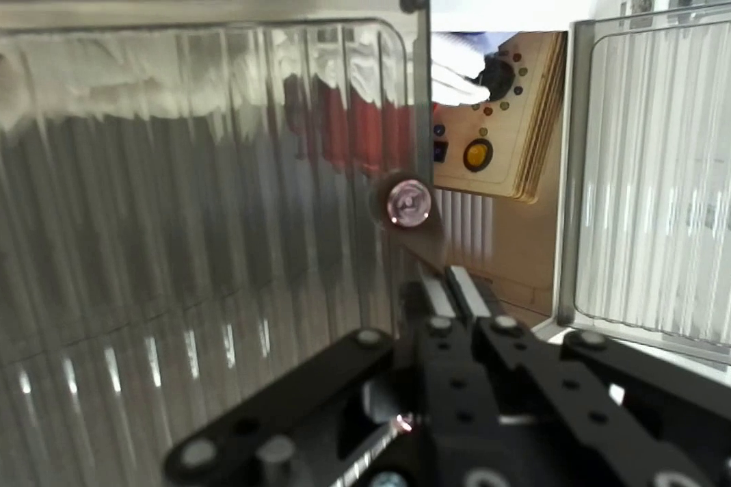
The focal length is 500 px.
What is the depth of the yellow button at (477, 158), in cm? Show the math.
Real size ≈ 2.3 cm
Edge pixels: (477, 138), (477, 172)
Size in the image = 172 - 138 = 34 px
Distance from the camera = focal length · real size / size in the image = 500 · 2.3 / 34 = 33.8 cm
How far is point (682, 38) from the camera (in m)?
0.277
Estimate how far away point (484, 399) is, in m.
0.094
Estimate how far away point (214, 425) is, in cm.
9.3
